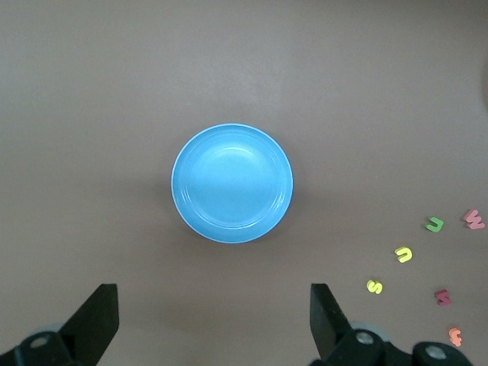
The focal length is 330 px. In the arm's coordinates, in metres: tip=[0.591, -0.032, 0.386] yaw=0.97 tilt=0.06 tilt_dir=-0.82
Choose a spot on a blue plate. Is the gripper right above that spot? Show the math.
Blue plate: at (231, 177)
Going straight down, the gripper lands at: (232, 169)
Error right in the picture ≈ -0.003 m
Error up in the picture ≈ -0.014 m
Picture right, in the arm's axes = (cos(yaw), sin(yaw)) = (cos(0.97), sin(0.97)) = (0.565, 0.825)
Picture up, in the arm's axes = (-sin(yaw), cos(yaw)) = (-0.825, 0.565)
Move = error right × picture right + error up × picture up = -0.003 × (0.565, 0.825) + (-0.014) × (-0.825, 0.565) = (0.010, -0.010) m
Target = tip + move = (0.591, -0.032) + (0.010, -0.010) = (0.601, -0.042) m
Length of the move = √(0.010² + (-0.010)²) = 0.014 m
Lined up (within 0.02 m)? 0.014 < 0.02, so yes
